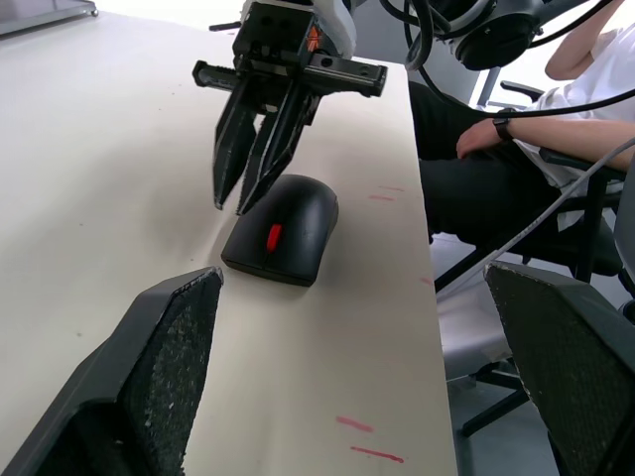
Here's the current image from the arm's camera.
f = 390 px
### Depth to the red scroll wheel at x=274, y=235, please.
About 22.8cm

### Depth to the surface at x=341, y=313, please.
About 22.3cm

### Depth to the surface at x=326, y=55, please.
About 21.2cm

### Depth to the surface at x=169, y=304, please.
About 7.2cm

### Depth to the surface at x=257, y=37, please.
About 19.8cm

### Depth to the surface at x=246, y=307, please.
About 21.8cm

